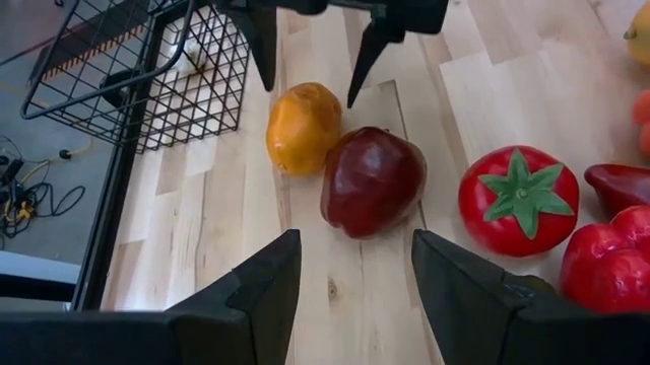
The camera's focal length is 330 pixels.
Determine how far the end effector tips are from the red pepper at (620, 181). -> 189 mm.
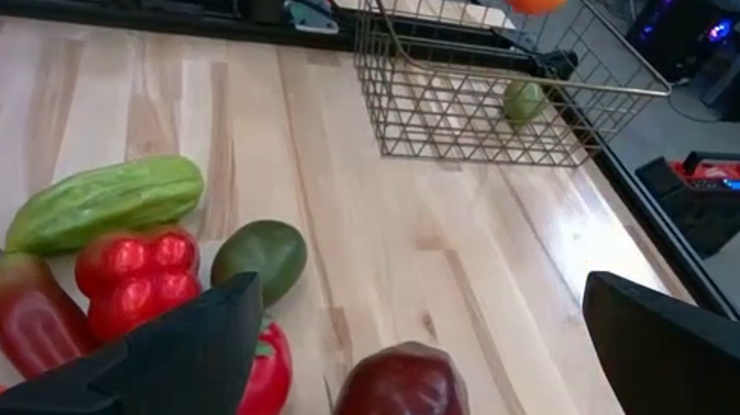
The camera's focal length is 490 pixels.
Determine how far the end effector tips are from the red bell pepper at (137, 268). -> 200 mm.
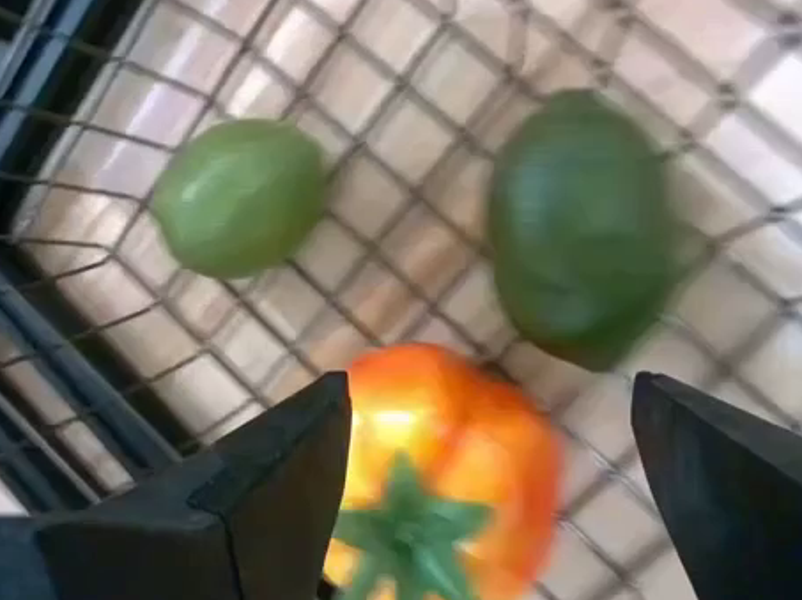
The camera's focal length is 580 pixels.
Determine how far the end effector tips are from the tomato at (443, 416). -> 41 mm.
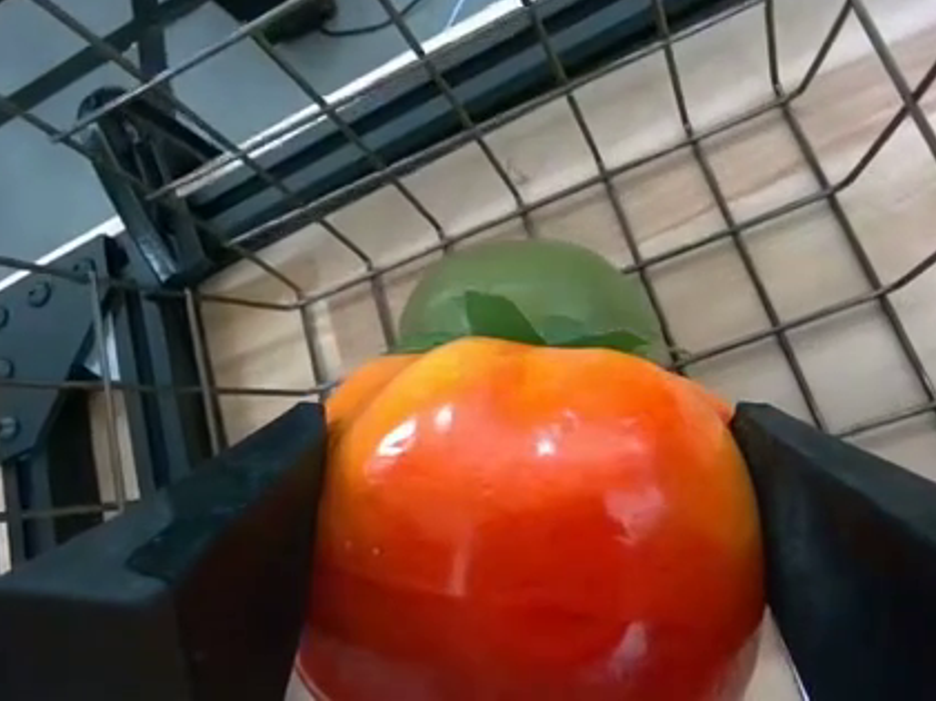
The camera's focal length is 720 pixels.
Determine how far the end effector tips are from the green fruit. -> 57 mm.
